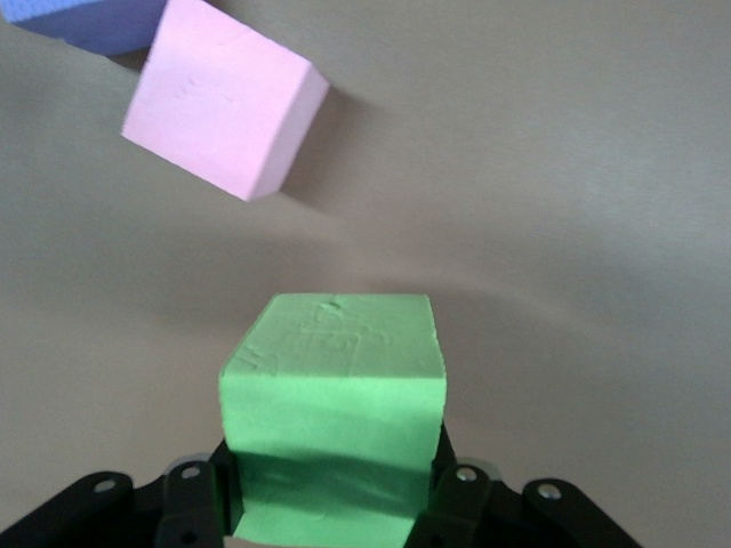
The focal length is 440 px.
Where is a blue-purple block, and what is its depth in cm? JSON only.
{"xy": [105, 27], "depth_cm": 19.7}
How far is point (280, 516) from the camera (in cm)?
12.9
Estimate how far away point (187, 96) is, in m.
0.181
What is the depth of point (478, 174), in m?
0.240
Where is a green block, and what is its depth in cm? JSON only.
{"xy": [334, 385], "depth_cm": 11.3}
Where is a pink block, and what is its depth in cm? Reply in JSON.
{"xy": [224, 105], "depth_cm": 18.1}
